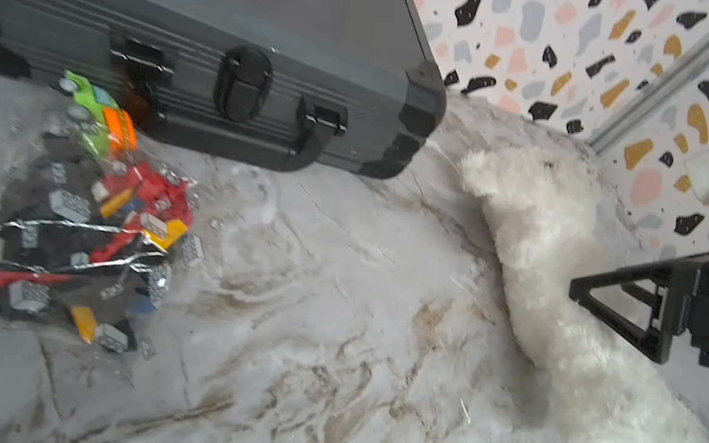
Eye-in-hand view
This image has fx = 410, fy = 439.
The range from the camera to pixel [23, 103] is 28 centimetres.
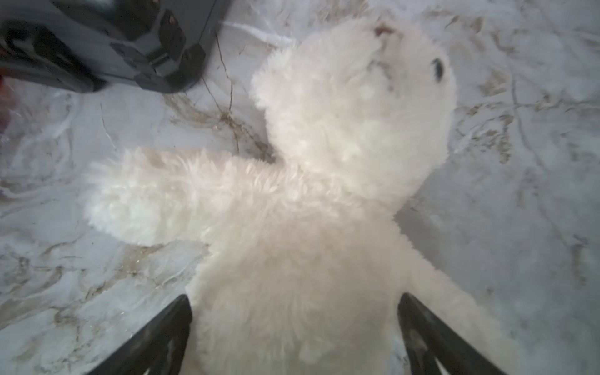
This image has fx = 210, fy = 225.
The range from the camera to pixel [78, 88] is 21 centimetres.
